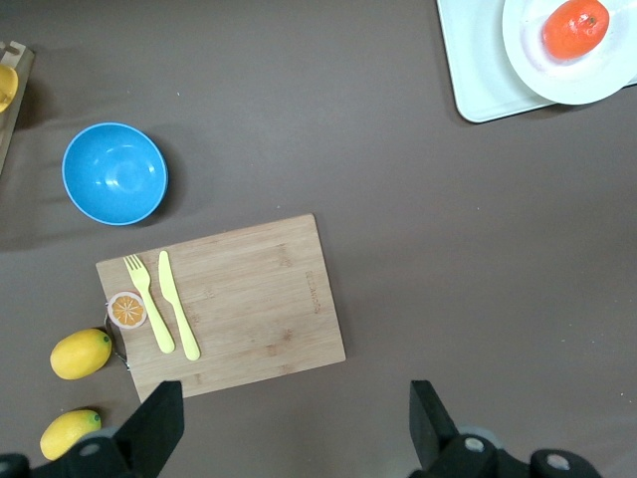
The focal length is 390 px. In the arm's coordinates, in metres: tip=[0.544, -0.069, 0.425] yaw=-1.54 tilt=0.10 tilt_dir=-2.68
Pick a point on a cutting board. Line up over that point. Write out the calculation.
Cutting board: pixel (255, 294)
Where the gripper would land: (303, 235)
Gap right in the image ≈ -0.075 m
Gap up in the image ≈ -0.087 m
Image right, in the arm's axes = (cos(yaw), sin(yaw)) = (cos(-1.54), sin(-1.54)) = (0.031, -1.000)
Image up, in the arm's axes = (-sin(yaw), cos(yaw)) = (1.000, 0.031)
Move = gap right × image right + gap up × image up = -0.075 × (0.031, -1.000) + (-0.087) × (1.000, 0.031) = (-0.089, 0.072) m
Target = tip + move = (0.544, -0.069) + (-0.089, 0.072) = (0.455, 0.003) m
Distance to move = √((-0.089)² + 0.072²) = 0.114 m
Already lined up (within 0.02 m)? 0.114 ≥ 0.02, so no
